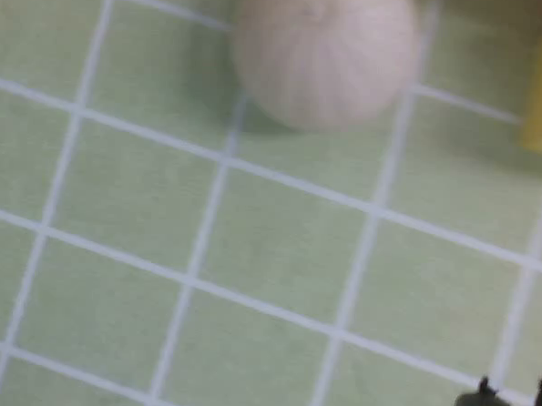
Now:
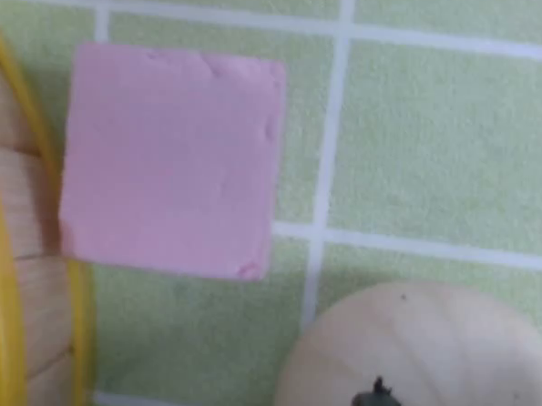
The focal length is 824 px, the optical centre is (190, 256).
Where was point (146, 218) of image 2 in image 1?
out of view
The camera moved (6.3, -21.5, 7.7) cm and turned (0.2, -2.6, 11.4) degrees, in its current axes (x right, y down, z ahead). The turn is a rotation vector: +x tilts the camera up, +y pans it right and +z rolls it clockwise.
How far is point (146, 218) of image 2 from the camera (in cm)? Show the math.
Match in image 1: out of view, so can't triangulate
Depth by eye ≈ 14.0 cm
